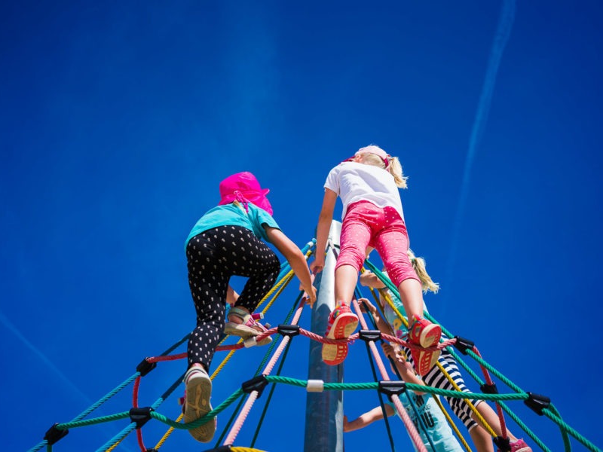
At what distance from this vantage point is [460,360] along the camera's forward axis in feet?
9.01

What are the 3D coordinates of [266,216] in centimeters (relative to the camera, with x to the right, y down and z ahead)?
(-22, -6, 272)

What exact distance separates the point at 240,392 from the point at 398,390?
28.6 inches

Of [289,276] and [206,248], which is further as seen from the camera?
[289,276]

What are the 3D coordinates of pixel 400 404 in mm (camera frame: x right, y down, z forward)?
(442, 799, 1938)

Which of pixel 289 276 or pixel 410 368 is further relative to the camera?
pixel 289 276

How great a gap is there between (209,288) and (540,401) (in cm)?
177

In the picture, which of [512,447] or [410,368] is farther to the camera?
[410,368]

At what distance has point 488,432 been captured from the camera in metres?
2.64

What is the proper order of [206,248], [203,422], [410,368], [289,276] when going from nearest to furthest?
[203,422] < [206,248] < [410,368] < [289,276]

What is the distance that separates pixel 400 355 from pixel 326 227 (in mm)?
1152

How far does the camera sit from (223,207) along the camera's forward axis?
8.89ft

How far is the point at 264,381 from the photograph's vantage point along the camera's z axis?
6.36ft

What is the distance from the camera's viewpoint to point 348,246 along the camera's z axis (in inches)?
98.4

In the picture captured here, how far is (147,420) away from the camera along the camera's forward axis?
2.16m

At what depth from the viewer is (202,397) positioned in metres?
1.95

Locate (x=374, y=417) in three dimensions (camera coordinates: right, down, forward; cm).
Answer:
(65, 169, 383)

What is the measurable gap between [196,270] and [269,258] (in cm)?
42

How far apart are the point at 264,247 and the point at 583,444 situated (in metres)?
1.78

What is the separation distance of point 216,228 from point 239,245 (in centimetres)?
16

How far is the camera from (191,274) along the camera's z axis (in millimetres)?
2432

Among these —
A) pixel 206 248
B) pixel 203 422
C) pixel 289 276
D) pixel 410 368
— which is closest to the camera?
pixel 203 422

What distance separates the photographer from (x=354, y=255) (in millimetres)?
2428
